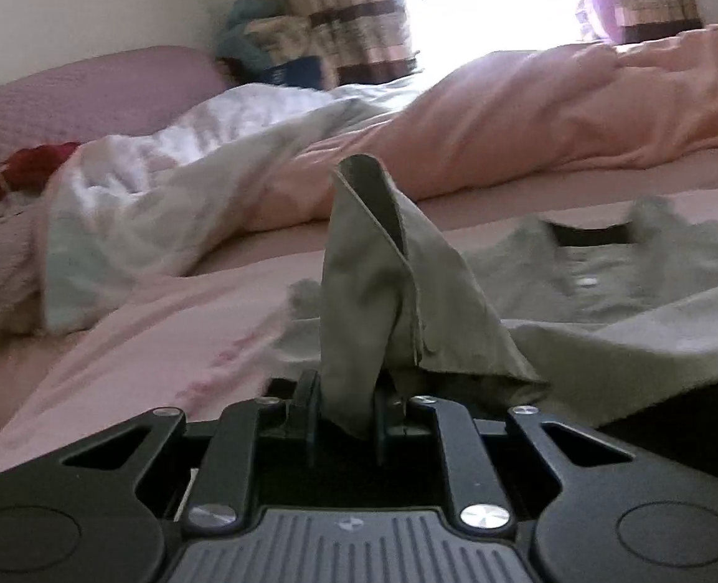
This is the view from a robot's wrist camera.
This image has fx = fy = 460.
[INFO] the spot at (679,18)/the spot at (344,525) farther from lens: The spot at (679,18)
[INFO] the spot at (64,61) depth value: 1336 mm
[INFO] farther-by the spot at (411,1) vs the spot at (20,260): 1535 mm
